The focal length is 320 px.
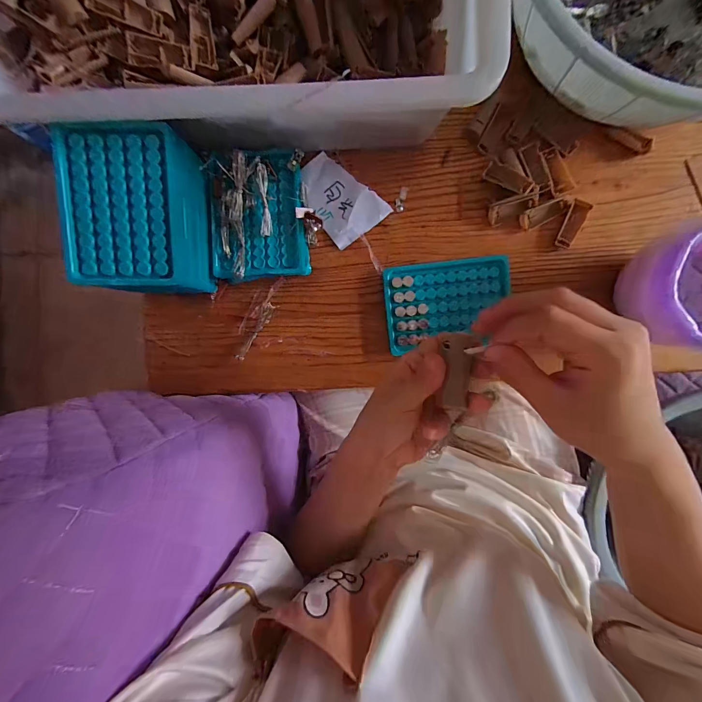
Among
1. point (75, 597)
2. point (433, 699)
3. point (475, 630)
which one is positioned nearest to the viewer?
point (75, 597)

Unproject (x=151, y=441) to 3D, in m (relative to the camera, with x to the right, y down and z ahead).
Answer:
(-0.138, 0.062, 0.219)

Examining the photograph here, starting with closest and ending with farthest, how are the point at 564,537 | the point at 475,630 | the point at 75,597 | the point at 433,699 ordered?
1. the point at 75,597
2. the point at 433,699
3. the point at 475,630
4. the point at 564,537

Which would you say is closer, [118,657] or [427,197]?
[118,657]

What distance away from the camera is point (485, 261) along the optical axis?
33.9 centimetres

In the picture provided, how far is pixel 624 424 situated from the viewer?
0.17 meters

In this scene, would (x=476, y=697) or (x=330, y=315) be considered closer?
(x=476, y=697)

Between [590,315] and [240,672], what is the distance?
0.30 m

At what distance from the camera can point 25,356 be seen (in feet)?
3.10

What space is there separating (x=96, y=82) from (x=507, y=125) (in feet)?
1.25

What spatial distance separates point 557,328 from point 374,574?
9.11 inches

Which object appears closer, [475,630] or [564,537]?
[475,630]

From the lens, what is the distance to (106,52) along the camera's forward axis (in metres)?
0.26

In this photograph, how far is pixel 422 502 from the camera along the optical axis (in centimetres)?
31.9

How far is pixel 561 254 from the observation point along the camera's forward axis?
1.118ft

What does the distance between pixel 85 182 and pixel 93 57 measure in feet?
0.32

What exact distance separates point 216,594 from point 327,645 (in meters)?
0.09

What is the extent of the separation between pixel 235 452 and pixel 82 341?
1153 millimetres

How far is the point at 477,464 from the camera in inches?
14.13

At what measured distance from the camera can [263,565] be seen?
26.1 cm

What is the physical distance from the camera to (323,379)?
0.36 m

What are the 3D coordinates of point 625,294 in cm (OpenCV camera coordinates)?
(26.7, -5.5, 30.8)

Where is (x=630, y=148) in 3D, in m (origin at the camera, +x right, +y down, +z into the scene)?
(0.291, -0.211, 0.330)
